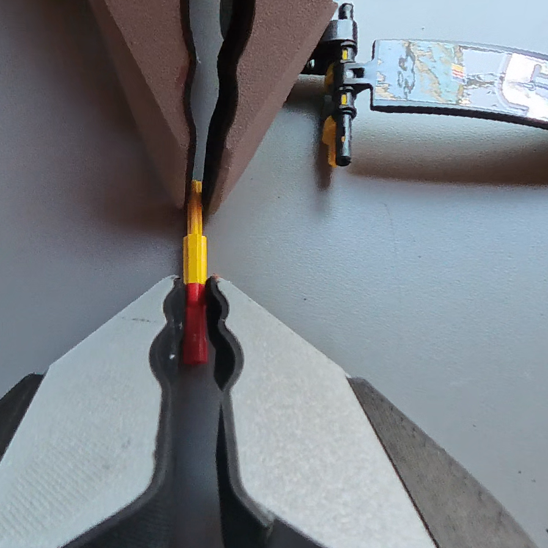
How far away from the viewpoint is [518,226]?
0.573 feet

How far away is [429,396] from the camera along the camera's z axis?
0.15 meters

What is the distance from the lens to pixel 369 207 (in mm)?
171

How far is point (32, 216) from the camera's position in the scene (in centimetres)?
15.5

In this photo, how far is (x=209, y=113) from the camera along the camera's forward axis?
0.18m

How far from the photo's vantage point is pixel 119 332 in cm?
10.3

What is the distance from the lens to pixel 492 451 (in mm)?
148
